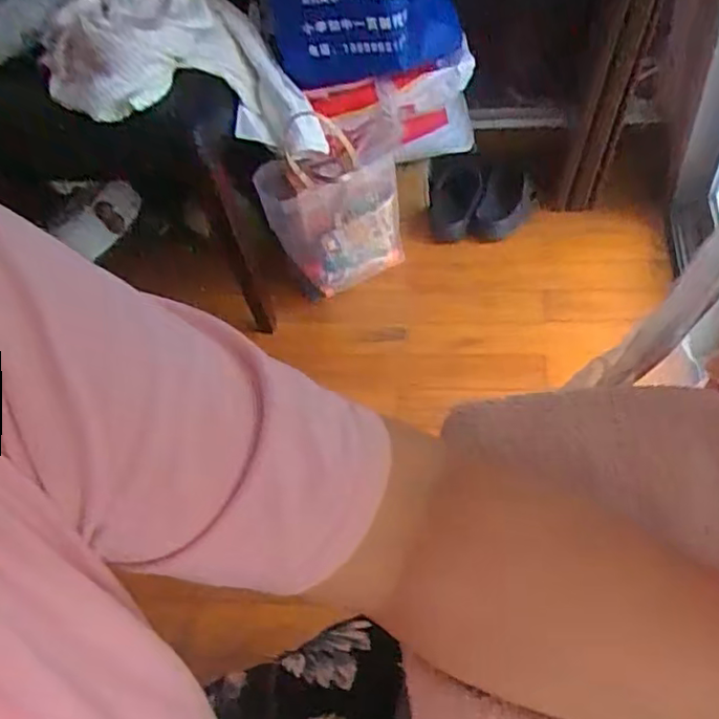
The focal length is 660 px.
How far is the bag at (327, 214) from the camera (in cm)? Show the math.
Endpoints: (258, 197), (399, 126)
Physical span: about 32.1 cm
Apparent span = sqrt((399 - 258)^2 + (197 - 126)^2) = 158 px
Distance from the camera = focal length * physical span / apparent span = 660 * 32.1 / 158 = 134.1 cm
